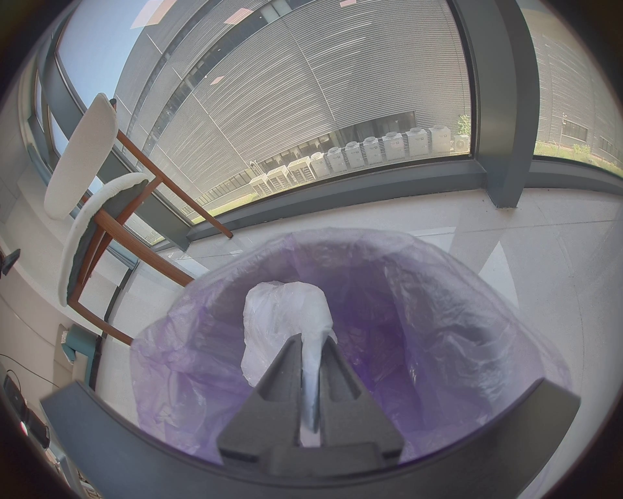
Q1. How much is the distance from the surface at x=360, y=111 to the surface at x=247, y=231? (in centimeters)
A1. I'd say 57.4cm.

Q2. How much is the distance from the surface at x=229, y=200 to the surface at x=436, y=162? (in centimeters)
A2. I'd say 81.0cm.

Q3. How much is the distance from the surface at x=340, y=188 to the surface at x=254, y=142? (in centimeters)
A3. I'd say 32.0cm.

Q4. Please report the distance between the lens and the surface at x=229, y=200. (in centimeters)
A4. 72.8cm or so.

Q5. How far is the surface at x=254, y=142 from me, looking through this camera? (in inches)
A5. I'd say 19.0in.

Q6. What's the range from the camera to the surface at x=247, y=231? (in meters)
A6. It's roughly 0.668m from the lens.

